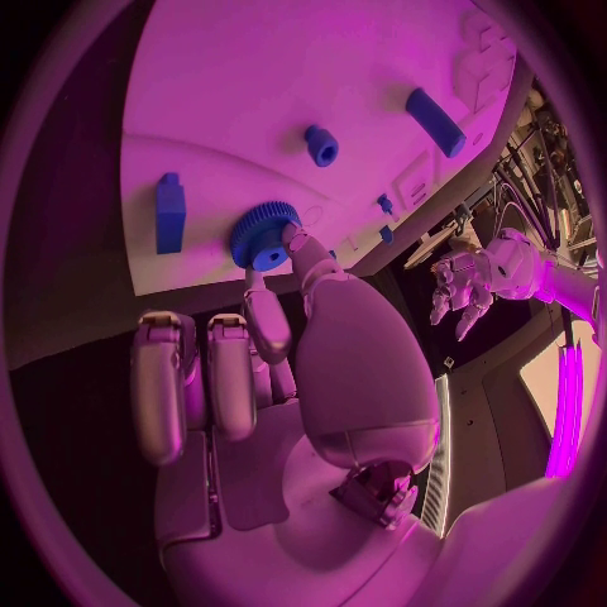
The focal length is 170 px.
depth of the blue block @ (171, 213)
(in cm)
5.4 cm
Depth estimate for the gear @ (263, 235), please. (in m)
0.113 m
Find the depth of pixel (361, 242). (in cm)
27.8 cm
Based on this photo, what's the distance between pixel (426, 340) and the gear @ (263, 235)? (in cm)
309.5 cm
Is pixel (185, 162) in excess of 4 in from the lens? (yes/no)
No
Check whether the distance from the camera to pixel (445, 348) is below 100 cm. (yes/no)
No
